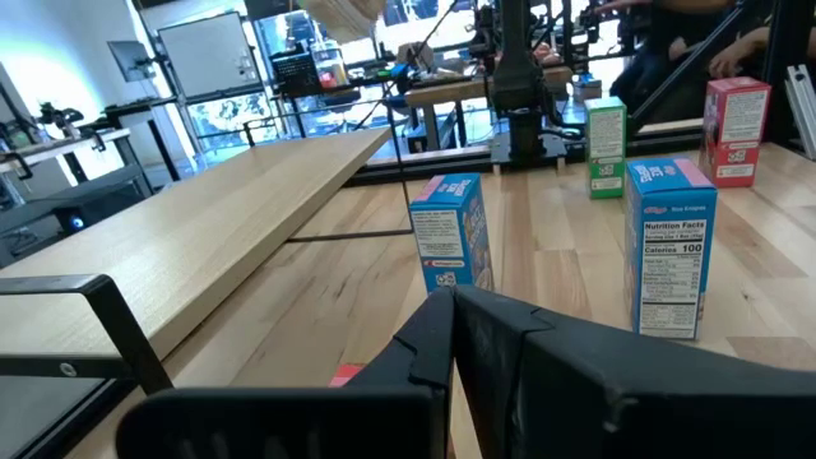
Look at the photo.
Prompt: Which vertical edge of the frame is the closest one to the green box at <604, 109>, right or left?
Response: Right.

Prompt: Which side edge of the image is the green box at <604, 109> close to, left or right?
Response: Right.

